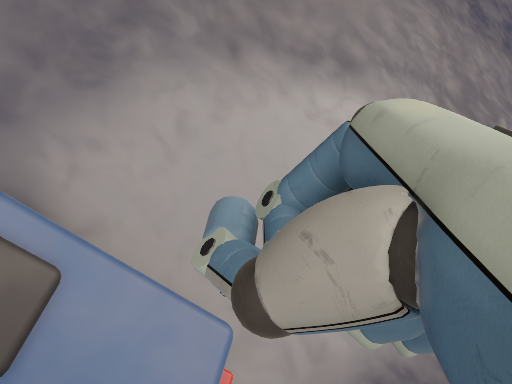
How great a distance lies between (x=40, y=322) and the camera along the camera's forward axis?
19.1cm

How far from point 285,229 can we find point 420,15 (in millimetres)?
679

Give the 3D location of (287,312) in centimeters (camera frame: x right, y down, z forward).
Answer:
(0.6, 2.4, 9.1)

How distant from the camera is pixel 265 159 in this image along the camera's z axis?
37.5cm

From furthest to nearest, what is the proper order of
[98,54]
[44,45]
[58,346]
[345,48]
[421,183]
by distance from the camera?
[345,48] → [98,54] → [44,45] → [58,346] → [421,183]

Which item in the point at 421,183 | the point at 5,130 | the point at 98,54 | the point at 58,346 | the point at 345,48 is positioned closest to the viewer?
the point at 421,183

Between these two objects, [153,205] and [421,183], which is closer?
[421,183]

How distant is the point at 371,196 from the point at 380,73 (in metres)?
0.494

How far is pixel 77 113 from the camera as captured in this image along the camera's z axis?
29.5cm

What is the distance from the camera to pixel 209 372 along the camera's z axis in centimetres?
23.0

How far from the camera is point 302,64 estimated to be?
456mm

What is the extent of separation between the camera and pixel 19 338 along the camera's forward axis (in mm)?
181

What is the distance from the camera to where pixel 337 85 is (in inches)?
18.80

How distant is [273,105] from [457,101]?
34.5cm

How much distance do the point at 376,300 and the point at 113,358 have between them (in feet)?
0.528

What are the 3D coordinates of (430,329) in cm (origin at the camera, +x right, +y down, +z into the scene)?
(2.6, 2.0, 6.8)

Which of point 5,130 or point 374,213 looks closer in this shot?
point 374,213

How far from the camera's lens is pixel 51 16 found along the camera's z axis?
31.2cm

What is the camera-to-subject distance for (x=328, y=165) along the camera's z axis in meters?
0.123

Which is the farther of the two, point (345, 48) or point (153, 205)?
point (345, 48)

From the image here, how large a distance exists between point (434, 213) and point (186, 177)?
0.265 metres

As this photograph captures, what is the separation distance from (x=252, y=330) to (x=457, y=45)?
72.9 centimetres

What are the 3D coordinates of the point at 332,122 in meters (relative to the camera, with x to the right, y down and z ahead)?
(0.074, -0.067, 0.448)
